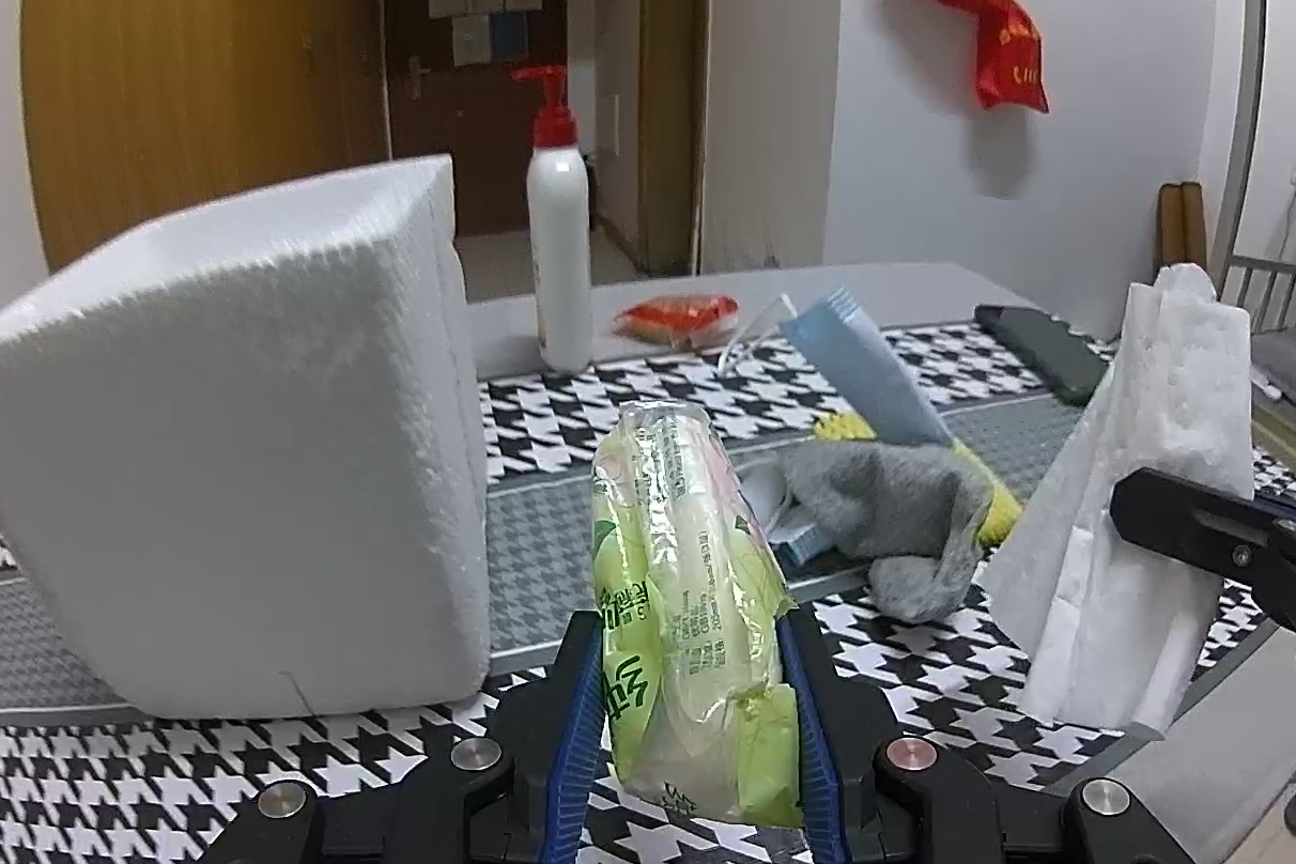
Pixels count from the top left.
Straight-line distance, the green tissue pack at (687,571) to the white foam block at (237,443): 0.121 m.
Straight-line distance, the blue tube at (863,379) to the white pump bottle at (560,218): 0.211 m.
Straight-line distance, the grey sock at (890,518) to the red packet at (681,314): 0.259 m.
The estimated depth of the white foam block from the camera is 0.140 m.
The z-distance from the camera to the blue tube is 0.280 m.
